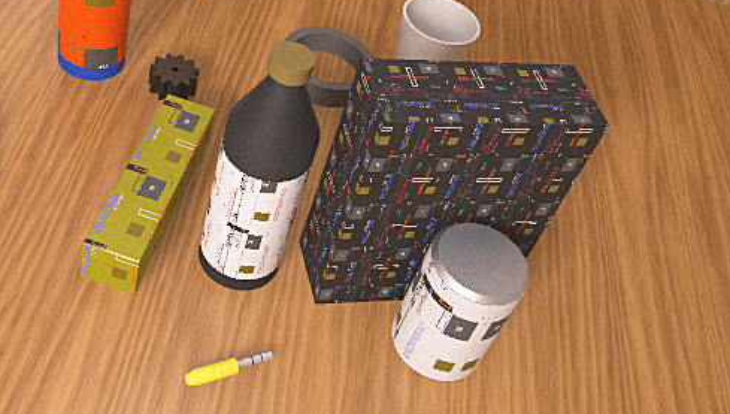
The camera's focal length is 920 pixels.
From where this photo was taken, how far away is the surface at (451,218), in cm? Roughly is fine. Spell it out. Sixty-nine centimetres
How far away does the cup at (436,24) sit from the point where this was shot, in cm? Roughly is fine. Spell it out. Ninety-six centimetres
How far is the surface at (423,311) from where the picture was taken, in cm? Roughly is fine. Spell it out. Sixty-eight centimetres
